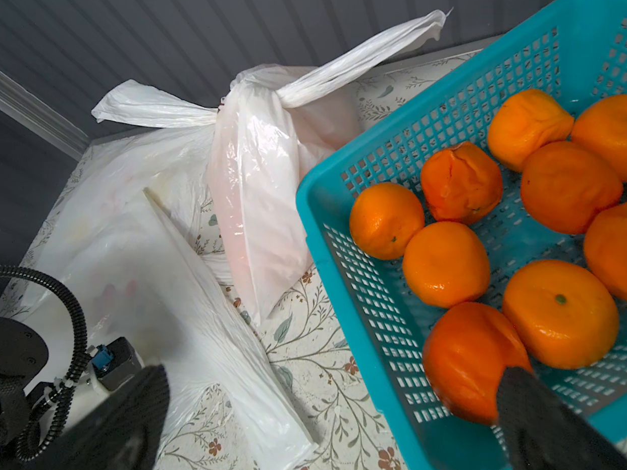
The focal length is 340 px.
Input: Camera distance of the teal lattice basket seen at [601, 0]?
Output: 30.6 centimetres from the camera.
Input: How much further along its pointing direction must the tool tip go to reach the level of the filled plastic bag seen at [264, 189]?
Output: About 22.4 centimetres along the axis.
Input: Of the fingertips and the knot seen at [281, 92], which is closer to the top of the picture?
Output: The knot seen at [281, 92] is nearer the top of the picture than the fingertips.
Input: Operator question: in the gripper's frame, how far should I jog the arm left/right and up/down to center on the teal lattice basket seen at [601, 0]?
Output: It's 23.6 centimetres right and 9.6 centimetres up in the gripper's frame.
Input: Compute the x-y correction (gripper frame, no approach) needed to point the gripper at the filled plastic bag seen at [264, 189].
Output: The in-plane displacement from the gripper axis to the filled plastic bag seen at [264, 189] amounts to 7.0 centimetres left and 5.1 centimetres down.
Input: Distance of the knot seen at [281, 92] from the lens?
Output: About 32.6 centimetres from the camera.
